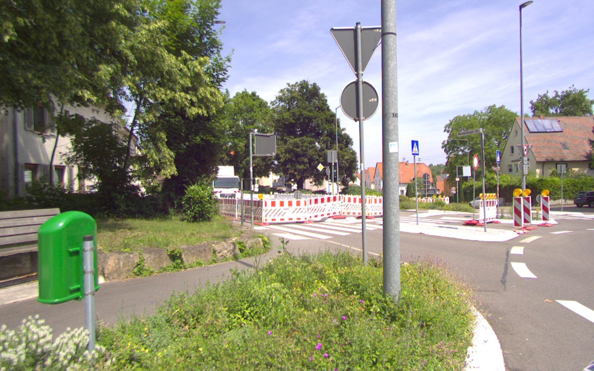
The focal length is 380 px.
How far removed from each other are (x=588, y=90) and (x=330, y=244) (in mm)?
77352

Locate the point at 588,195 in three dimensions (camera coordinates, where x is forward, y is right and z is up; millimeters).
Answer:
(35884, 27445, -931)

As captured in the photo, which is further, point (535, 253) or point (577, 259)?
point (535, 253)

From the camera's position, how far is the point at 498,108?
61472 mm

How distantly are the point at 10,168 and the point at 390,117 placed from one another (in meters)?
17.0

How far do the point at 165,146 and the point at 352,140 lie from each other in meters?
34.0

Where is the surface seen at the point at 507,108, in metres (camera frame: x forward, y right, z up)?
(62.25, 34.53, 12.22)

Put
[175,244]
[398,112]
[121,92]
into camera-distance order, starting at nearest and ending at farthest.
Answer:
[398,112]
[175,244]
[121,92]

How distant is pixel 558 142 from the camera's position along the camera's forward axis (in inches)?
2049

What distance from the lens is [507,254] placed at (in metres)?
8.48

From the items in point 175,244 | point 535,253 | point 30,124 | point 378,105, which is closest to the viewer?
point 378,105

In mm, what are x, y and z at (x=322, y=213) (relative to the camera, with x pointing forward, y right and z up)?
(17664, 1174, -1270)

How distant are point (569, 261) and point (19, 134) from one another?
19.4 meters

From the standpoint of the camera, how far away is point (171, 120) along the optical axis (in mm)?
12346

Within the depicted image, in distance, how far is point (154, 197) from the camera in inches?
483

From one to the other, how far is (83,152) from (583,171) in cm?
5933

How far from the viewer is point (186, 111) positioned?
35.2ft

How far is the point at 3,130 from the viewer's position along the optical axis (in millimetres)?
14998

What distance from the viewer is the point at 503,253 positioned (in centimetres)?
872

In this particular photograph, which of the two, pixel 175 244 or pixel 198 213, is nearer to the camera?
pixel 175 244

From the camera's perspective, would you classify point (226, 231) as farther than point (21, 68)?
Yes

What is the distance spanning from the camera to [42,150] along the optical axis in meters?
17.3

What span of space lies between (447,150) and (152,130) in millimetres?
66176
